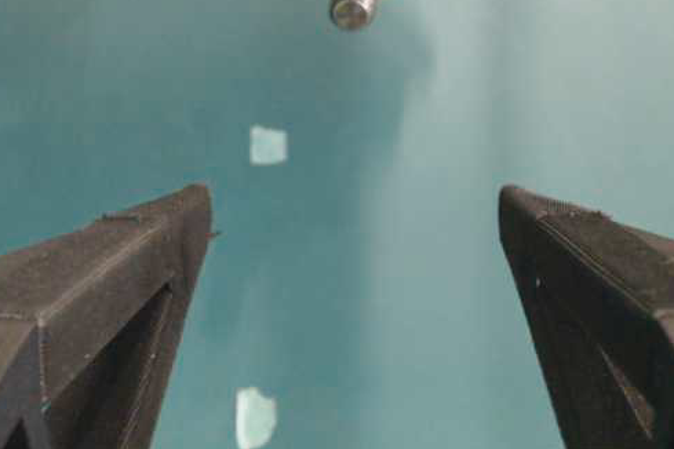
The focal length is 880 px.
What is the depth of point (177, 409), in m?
0.241
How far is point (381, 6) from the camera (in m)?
0.299
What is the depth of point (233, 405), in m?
0.243
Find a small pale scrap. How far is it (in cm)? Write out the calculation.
Pixel: (255, 411)
Endpoints: (236, 420), (276, 420)
Size in the image = 276 − 236 = 40 px
Real size ≈ 1.1 cm
Distance = focal length × real size / size in the image = 880 × 1.1 / 40 = 24.2 cm
